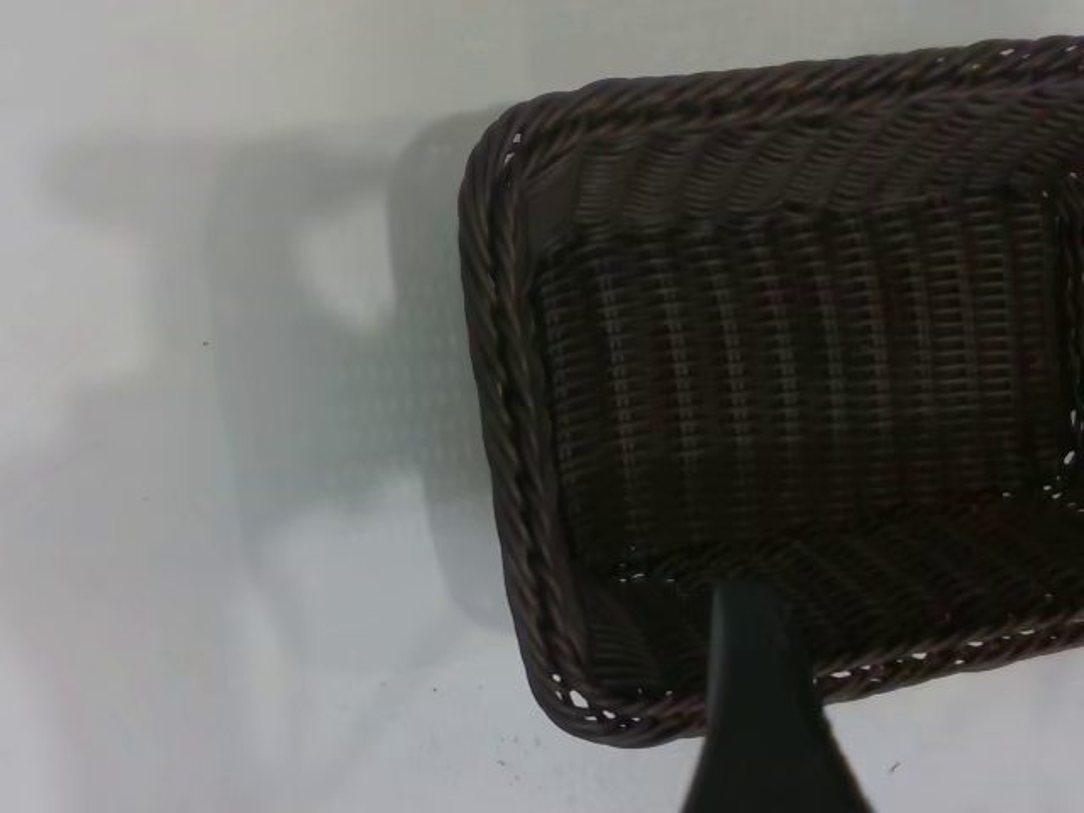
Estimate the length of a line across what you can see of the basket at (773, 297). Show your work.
Actual size: about 20.0 cm
Edges: (763, 68), (826, 700)
Size in pixels = sqrt((826 - 763)^2 + (700 - 68)^2) = 635 px
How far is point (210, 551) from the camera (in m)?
0.387
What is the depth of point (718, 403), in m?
0.419
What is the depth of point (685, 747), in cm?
44.8
